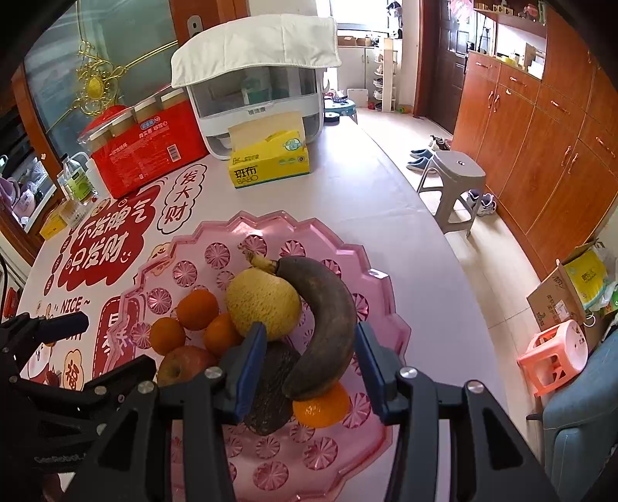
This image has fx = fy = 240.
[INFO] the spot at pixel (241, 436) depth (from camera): 161 millimetres
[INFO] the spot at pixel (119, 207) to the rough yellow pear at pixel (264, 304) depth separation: 258 millimetres
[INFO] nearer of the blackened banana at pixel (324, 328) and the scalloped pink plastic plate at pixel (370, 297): the blackened banana
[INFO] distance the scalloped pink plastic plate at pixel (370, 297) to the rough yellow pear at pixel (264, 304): 86 millimetres
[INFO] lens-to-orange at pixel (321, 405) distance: 136 millimetres
